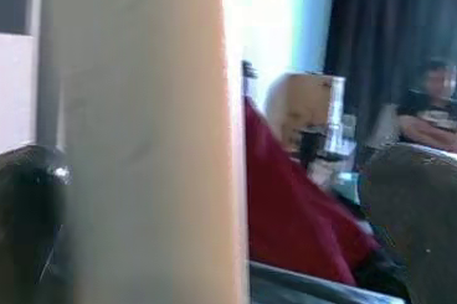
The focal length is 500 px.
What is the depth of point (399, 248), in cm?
8.8
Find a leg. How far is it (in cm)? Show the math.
Location: (143, 127)
Edges: (65, 129), (238, 120)
Span in the image = sqrt((238 - 65)^2 + (129 - 120)^2) = 173 px
Real span: about 2.8 cm
Distance from the camera = focal length * real span / span in the image = 500 * 2.8 / 173 = 8.1 cm
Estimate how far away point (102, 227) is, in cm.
7.6
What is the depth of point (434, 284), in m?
0.077
